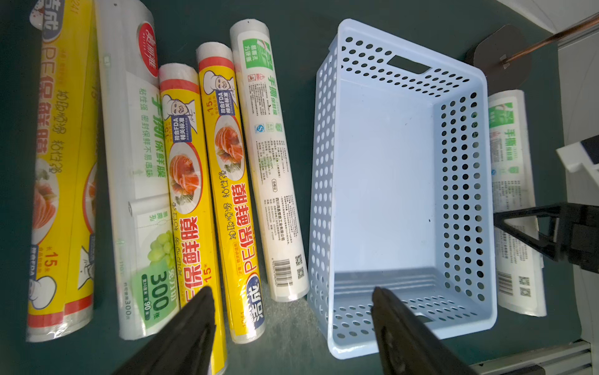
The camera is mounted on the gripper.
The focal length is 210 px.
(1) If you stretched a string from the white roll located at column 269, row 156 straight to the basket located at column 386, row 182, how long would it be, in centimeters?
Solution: 19.6 cm
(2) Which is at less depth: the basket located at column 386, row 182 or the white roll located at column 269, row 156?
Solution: the white roll
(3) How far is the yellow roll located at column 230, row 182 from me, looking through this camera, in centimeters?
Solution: 22.1 cm
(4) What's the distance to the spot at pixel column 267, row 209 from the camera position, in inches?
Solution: 9.0 in
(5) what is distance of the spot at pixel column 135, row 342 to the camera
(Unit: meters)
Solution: 0.217 m
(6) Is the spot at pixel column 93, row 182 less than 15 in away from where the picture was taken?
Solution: yes
